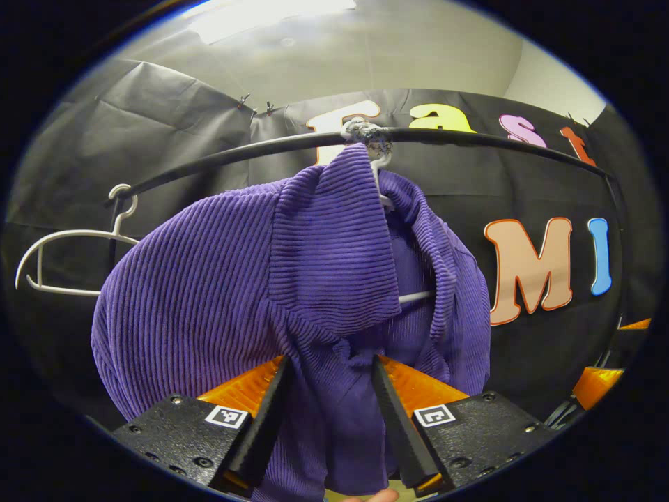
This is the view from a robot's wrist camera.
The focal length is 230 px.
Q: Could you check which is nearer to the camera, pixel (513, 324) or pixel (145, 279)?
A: pixel (145, 279)
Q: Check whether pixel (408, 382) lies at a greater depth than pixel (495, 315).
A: no
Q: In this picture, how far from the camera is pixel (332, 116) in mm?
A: 647 mm
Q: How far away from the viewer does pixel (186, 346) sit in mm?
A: 90 mm
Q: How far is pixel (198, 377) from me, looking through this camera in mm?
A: 88 mm
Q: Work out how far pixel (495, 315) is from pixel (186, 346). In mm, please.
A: 538 mm
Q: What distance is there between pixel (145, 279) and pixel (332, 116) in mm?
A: 794 mm
